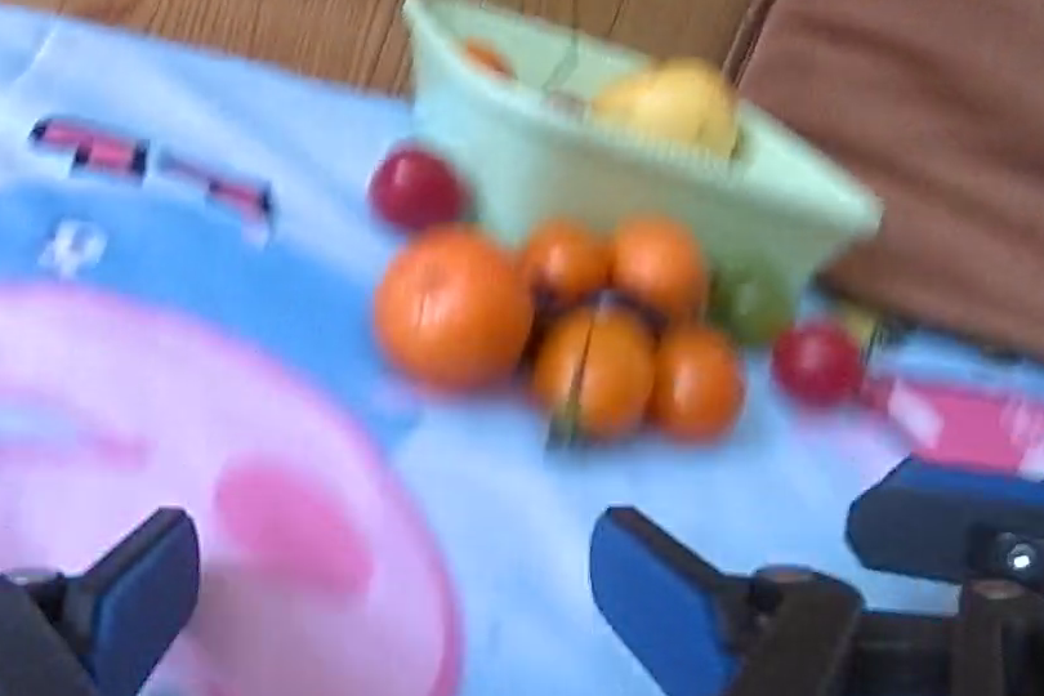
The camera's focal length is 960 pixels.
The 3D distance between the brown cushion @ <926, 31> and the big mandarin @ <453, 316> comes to 41 centimetres.
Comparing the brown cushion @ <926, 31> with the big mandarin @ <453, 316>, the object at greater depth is the brown cushion.
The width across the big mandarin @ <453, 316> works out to 4 centimetres.
